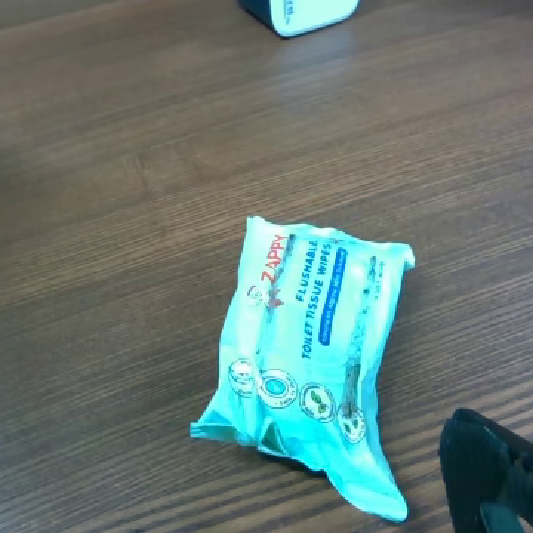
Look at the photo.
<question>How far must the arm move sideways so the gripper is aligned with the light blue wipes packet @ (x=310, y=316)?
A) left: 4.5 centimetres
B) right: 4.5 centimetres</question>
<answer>B</answer>
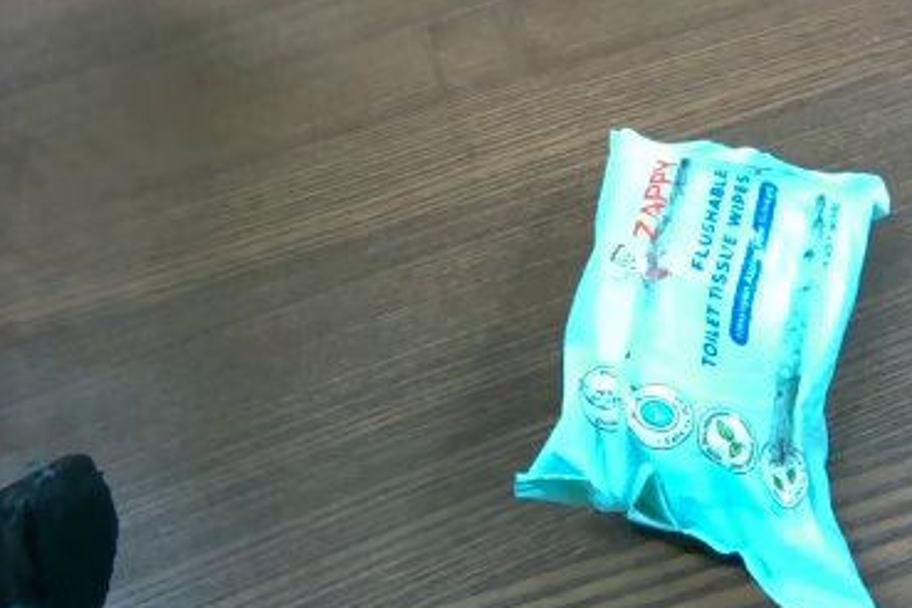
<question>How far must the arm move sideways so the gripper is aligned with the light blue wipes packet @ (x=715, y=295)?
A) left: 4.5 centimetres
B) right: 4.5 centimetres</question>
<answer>B</answer>
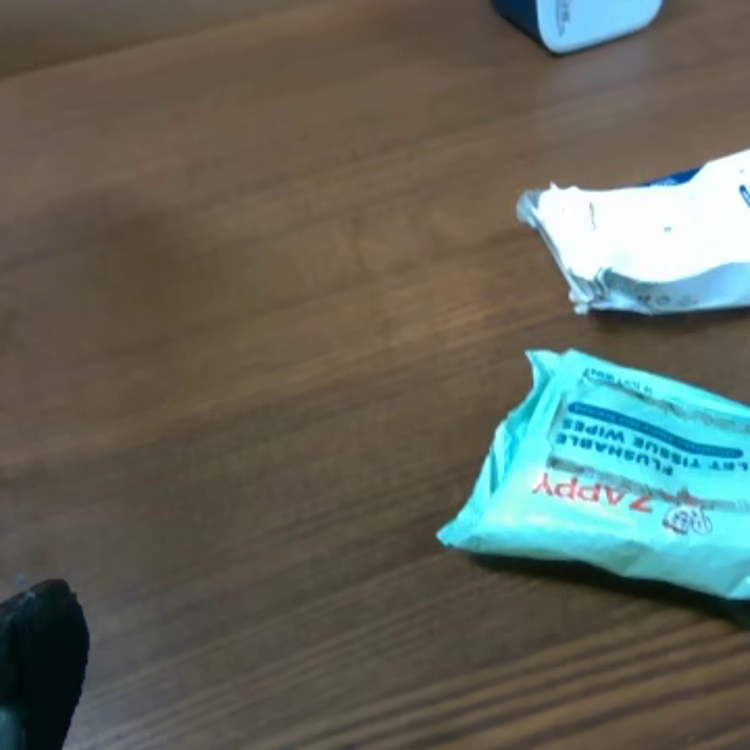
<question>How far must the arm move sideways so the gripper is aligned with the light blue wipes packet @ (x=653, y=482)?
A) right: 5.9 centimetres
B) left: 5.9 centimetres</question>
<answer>A</answer>
